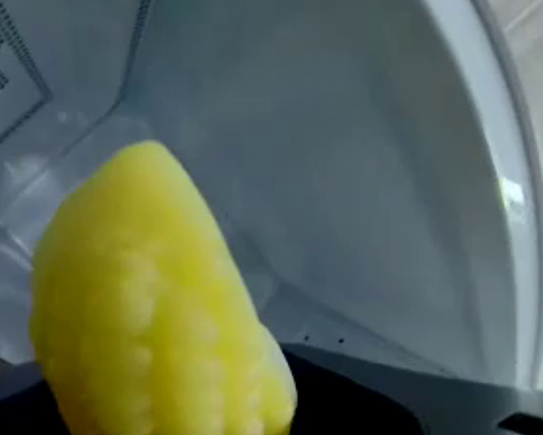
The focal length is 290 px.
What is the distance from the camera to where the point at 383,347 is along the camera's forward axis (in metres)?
0.232

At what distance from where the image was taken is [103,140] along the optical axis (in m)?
0.233

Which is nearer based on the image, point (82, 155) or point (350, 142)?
point (350, 142)

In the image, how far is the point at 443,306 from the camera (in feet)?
0.584

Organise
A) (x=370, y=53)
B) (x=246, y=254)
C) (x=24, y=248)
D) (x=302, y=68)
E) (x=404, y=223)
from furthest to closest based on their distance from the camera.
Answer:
(x=246, y=254) > (x=24, y=248) > (x=404, y=223) > (x=302, y=68) > (x=370, y=53)

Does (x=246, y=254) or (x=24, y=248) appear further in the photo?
(x=246, y=254)

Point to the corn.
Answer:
(153, 354)

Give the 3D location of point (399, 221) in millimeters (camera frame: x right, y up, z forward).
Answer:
(69, -2, 160)

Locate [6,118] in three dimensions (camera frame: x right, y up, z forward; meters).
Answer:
(-0.158, 0.062, 0.124)

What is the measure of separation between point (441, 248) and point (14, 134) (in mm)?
275

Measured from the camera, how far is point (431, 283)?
0.173 metres

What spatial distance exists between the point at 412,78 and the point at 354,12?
31mm

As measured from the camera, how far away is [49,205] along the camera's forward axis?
0.721ft

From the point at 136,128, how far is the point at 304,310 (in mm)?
252

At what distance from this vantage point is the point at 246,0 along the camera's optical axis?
4.44 inches

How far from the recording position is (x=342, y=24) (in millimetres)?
101

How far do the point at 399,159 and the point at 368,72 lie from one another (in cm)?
4.2

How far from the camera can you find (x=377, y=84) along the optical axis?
0.371 ft
